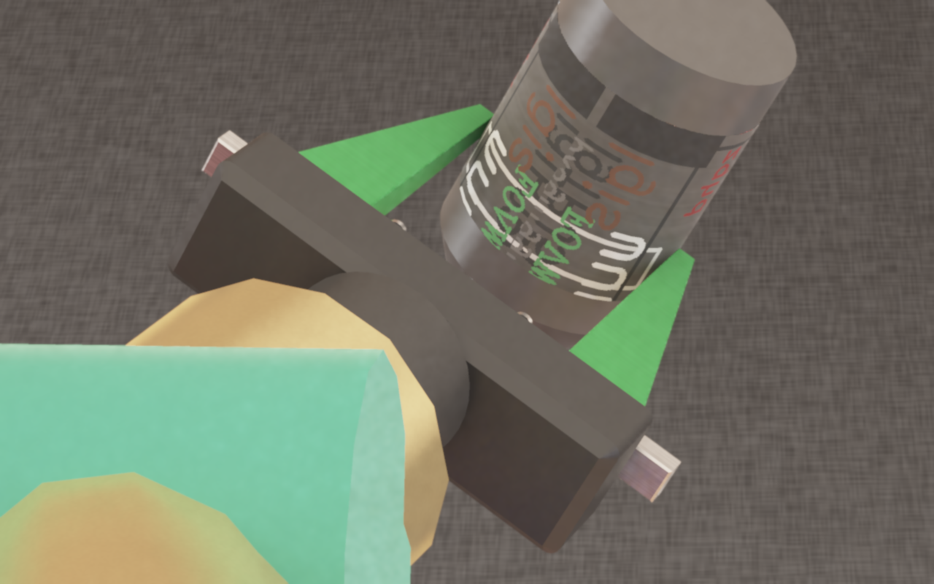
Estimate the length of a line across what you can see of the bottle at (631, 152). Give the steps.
True span ≈ 5.3 cm
Edges: (514, 78), (709, 202)
Apparent span = sqrt((709 - 514)^2 + (202 - 78)^2) = 231 px
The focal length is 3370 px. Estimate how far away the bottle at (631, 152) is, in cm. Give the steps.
Distance = focal length * true span / apparent span = 3370 * 5.3 / 231 = 77.3 cm
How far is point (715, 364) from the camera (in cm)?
276.9
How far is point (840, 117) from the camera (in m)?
3.06
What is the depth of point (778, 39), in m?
0.78
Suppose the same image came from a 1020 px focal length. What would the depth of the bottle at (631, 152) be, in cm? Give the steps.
Distance = focal length * true span / apparent span = 1020 * 5.3 / 231 = 23.4 cm
